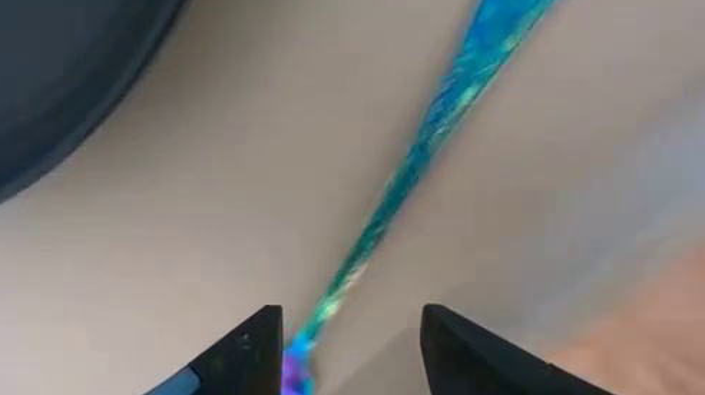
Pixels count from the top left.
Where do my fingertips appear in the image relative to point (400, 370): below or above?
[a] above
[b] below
a
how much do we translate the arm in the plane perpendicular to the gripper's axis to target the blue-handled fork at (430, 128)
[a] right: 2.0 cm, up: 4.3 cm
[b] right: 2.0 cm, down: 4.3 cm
a
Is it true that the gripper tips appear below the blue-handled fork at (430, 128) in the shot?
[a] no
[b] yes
b
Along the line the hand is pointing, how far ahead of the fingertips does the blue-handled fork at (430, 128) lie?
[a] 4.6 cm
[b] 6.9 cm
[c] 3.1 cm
c
